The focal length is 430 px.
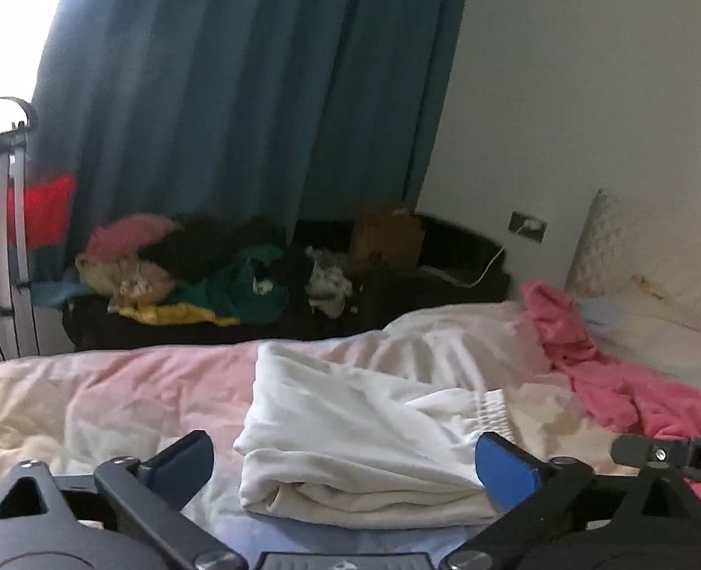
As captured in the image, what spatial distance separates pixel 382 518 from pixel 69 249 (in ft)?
4.638

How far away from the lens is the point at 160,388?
0.561 meters

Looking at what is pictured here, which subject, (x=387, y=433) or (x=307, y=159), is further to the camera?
(x=307, y=159)

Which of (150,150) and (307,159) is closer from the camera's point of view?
(150,150)

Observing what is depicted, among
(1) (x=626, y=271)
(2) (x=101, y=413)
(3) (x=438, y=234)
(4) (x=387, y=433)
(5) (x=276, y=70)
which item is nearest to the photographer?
(2) (x=101, y=413)

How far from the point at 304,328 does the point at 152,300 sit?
46.8 centimetres

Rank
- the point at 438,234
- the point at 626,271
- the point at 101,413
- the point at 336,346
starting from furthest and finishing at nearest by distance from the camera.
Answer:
the point at 438,234 > the point at 626,271 > the point at 336,346 > the point at 101,413

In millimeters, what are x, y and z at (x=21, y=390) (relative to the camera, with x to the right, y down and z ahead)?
(-455, 132, 454)

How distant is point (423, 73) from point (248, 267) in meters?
1.244

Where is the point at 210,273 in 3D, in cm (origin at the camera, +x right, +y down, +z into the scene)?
(-43.6, -4.0, 130.0)

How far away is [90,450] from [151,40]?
55.72 inches

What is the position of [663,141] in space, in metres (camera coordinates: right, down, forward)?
(1.094, -0.541, 1.165)

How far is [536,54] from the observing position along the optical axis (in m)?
1.522

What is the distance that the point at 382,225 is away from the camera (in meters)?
1.715

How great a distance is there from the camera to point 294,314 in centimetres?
130.5

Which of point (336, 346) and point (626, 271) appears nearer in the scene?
point (336, 346)

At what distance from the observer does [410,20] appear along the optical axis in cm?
169.6

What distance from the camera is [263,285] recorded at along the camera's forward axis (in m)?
1.277

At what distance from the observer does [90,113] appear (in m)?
1.232

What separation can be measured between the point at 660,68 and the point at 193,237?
5.887ft

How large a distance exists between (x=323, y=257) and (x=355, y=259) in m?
0.126

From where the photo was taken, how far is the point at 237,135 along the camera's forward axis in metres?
1.531

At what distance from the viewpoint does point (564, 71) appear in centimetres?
143.9
